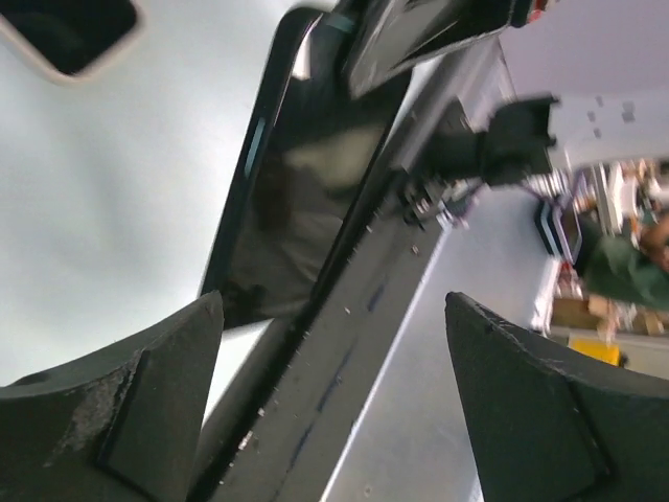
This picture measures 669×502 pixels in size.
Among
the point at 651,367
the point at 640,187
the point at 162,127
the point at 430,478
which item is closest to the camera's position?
the point at 162,127

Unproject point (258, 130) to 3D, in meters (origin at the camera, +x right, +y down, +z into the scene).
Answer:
(-0.030, -0.046, 0.152)

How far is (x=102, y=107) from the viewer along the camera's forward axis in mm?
250

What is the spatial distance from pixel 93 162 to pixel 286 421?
0.833 feet

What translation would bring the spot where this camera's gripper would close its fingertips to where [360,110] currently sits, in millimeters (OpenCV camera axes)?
(12, -82, 33)

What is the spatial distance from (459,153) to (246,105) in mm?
274

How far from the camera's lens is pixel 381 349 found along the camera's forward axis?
17.85 inches

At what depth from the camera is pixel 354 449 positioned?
1.389 ft

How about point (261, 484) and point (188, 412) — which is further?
point (261, 484)

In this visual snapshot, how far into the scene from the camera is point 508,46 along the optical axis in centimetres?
69.1

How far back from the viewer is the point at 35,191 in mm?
226

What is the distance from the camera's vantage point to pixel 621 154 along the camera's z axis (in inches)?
15.12

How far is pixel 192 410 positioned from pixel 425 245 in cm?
43.4

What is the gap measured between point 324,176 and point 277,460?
0.888 feet

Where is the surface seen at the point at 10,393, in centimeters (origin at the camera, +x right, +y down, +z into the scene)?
(-5.2, 2.2, 6.4)

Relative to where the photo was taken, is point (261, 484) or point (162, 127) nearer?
point (162, 127)

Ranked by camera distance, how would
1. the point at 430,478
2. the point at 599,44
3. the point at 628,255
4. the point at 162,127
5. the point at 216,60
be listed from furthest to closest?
the point at 628,255 → the point at 599,44 → the point at 430,478 → the point at 216,60 → the point at 162,127

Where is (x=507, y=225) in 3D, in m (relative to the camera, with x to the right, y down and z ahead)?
(0.301, -0.051, 0.723)

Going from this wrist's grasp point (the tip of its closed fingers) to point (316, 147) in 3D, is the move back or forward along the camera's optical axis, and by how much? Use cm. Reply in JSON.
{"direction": "forward", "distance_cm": 2.6}

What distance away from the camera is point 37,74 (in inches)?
8.90

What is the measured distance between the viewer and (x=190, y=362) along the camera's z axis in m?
0.117

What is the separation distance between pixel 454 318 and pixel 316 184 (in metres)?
0.089

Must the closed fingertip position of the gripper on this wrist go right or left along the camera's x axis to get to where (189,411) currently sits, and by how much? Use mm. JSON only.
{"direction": "left", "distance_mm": 41}

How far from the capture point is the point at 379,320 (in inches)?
17.81

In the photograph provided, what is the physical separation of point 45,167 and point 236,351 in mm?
180

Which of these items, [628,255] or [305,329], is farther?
[628,255]

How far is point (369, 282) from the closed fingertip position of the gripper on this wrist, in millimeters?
293
